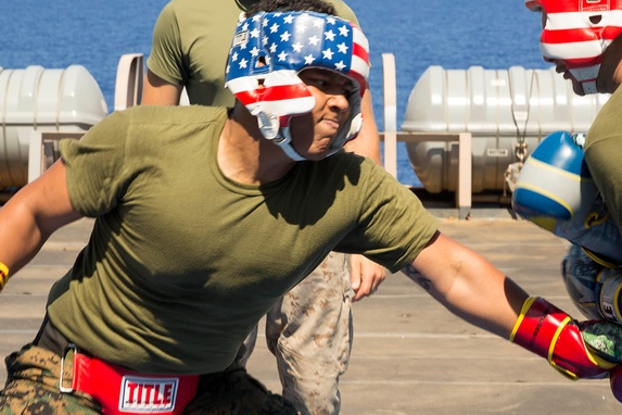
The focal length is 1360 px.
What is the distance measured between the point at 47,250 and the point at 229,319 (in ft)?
24.4

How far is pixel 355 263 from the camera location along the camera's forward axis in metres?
4.98

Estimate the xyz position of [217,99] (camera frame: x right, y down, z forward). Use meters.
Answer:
(-0.34, -0.40, 5.04)

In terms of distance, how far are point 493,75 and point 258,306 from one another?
916cm

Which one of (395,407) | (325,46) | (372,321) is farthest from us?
(372,321)

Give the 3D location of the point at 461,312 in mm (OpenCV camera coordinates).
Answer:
(434, 301, 3894)

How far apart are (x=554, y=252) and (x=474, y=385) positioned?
356cm

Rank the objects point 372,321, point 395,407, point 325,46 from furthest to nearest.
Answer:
point 372,321
point 395,407
point 325,46

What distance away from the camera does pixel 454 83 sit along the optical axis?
12.4m

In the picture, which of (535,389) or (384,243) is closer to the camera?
(384,243)

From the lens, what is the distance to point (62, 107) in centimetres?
1260

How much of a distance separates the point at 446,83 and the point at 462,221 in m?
1.38

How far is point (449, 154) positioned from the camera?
12.1 metres

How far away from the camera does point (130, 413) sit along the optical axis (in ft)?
12.0

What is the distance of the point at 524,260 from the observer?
33.6 feet

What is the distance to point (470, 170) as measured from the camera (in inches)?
468

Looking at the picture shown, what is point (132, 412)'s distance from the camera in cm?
365

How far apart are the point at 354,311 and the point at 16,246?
5411mm

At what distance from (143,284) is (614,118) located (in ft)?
4.24

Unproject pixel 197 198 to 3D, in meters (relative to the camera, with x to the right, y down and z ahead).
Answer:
(-0.29, -0.02, 3.50)

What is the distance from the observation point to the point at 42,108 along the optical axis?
12.5 meters

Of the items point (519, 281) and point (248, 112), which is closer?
point (248, 112)

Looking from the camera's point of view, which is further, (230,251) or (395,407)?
(395,407)
